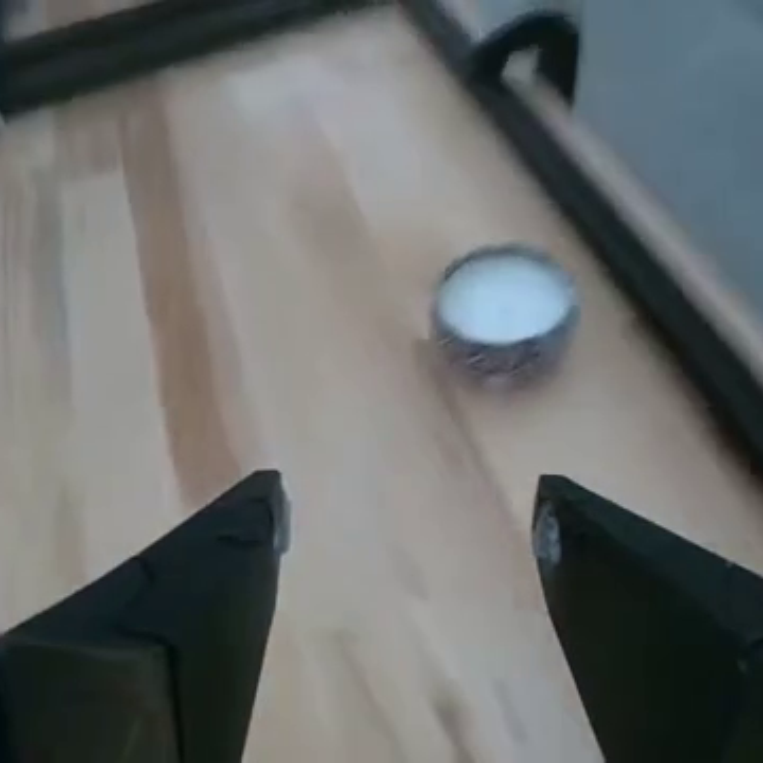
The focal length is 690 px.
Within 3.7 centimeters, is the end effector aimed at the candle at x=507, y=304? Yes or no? No
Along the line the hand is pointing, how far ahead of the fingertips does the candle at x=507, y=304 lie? 0.196 meters
